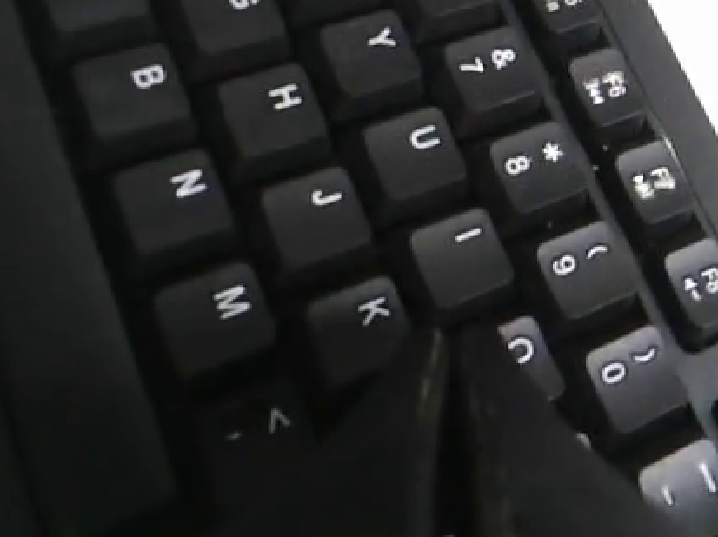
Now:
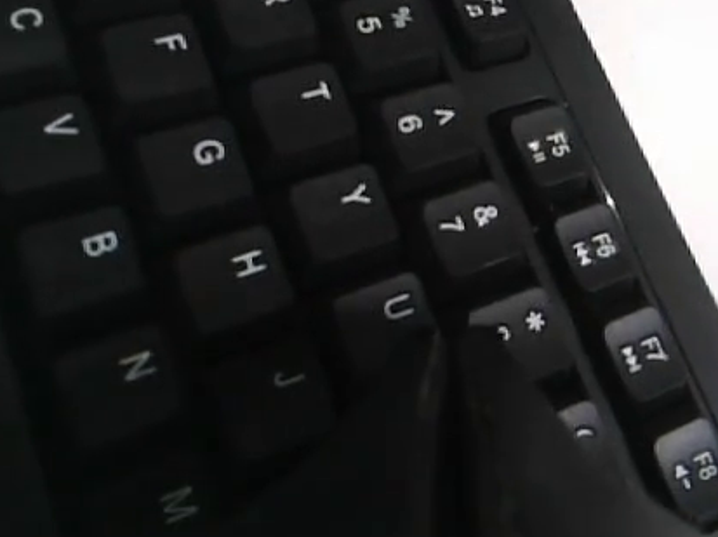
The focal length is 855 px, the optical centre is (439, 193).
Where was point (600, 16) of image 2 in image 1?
out of view
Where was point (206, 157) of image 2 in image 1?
[242, 2]
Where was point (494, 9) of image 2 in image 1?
out of view
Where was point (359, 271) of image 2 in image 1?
[387, 108]
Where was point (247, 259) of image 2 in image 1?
[284, 93]
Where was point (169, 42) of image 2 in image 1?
out of view
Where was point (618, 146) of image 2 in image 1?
out of view
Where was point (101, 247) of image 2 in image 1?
[151, 80]
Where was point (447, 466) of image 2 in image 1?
on the gripper
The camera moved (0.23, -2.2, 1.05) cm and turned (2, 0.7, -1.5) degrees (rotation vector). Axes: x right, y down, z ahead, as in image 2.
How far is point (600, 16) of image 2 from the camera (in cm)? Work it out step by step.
Same point in image 1: out of view, so can't triangulate
Depth by eye ≈ 19.2 cm
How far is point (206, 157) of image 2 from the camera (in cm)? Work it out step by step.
Same point in image 1: (242, 2)
Lens distortion: small
Without the rotation = (242, 2) rotated by (-2, -0.7, 1.5) degrees = (237, 27)
Parallax in y = 27 - 157 = -130 px
Pixels from centre = 27 - 193 = -166 px
Depth = (focal length · move down - pixels from centre · move ahead) / parallax = (855 · (-2.2) - (-166) · 1.05) / (-130) = (-1881 - (-174.3)) / (-130) = -1706.7 / (-130) = 13.1 cm
